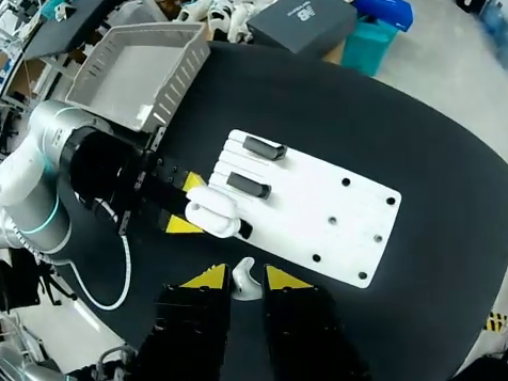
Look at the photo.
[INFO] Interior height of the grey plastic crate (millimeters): 80mm
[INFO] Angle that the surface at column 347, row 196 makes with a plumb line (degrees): 89°
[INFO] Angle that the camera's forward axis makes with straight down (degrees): 13°
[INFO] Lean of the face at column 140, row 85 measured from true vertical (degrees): 90°
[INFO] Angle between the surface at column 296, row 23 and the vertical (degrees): 84°
